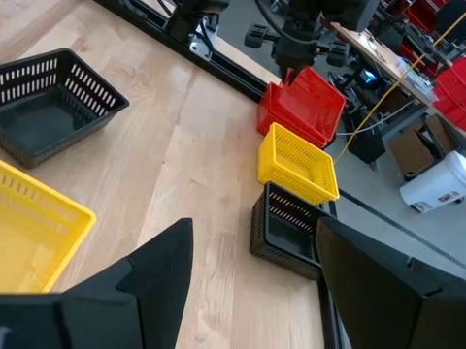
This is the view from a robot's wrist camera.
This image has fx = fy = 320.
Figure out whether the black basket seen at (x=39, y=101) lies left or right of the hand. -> left
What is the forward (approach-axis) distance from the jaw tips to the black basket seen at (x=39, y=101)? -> 31.0 cm
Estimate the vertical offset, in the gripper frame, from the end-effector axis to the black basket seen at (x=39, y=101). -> up by 0.5 cm
